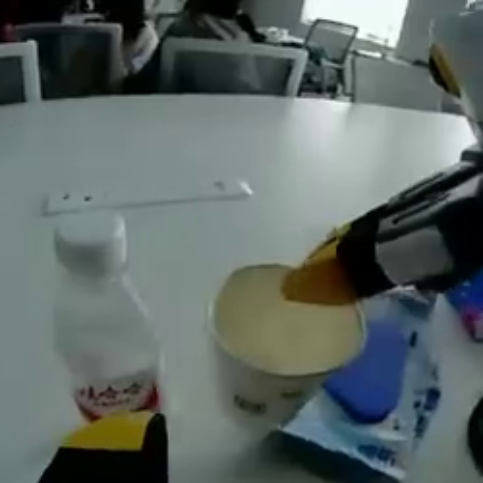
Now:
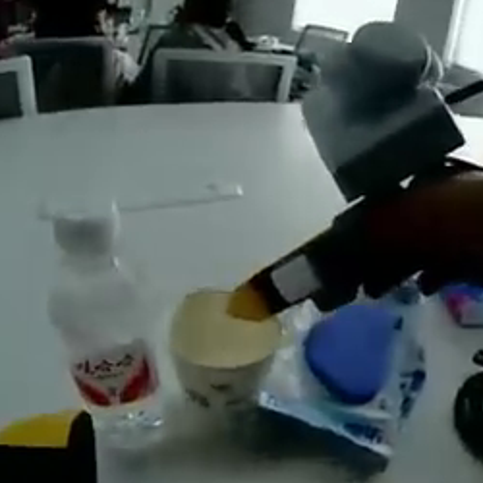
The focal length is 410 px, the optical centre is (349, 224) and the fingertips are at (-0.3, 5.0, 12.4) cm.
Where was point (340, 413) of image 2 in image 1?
[354, 434]
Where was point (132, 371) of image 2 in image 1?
[139, 399]
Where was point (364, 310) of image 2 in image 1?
[377, 325]
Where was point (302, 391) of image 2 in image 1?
[316, 411]
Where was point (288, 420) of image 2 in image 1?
[301, 443]
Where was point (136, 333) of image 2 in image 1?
[142, 359]
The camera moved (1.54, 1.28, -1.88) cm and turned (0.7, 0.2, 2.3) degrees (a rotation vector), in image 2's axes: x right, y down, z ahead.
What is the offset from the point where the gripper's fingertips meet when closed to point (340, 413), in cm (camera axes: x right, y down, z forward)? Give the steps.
In image 1: (354, 434)
Lens distortion: too large to triangulate
Estimated depth ~ 29.6 cm
Right of the camera ~ -0.6 cm
Down from the camera ~ 14.8 cm
Offset = (right, down, depth) - fingertips = (-0.6, 14.8, 29.6) - (-0.3, 5.0, 12.4) = (-0.3, 9.8, 17.2) cm
Is that point where the fingertips would close? no
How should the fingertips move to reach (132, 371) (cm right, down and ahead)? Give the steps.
In image 1: (139, 399)
Lens distortion: too large to triangulate
Estimated depth ~ 18.8 cm
Right of the camera ~ -11.7 cm
Down from the camera ~ 7.9 cm
Offset = (right, down, depth) - fingertips = (-11.7, 7.9, 18.8) - (-0.3, 5.0, 12.4) = (-11.4, 2.9, 6.4) cm
Is that point where the fingertips would close? no
